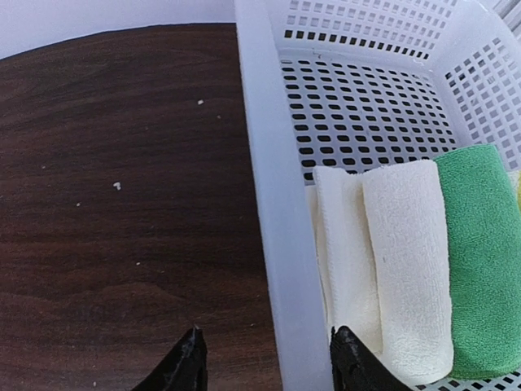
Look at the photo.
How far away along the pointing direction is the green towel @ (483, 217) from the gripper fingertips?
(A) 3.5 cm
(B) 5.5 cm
(B)
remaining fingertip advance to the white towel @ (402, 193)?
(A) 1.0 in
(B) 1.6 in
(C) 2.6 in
(C)
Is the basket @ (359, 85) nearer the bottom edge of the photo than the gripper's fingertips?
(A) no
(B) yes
(A)
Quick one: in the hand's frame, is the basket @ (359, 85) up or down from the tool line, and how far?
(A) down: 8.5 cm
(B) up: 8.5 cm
(B)
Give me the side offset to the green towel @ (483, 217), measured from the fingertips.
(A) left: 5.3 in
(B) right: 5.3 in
(B)
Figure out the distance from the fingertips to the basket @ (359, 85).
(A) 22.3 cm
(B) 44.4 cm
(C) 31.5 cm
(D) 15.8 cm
(A)
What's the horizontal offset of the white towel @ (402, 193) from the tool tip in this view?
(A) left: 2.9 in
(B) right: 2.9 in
(B)
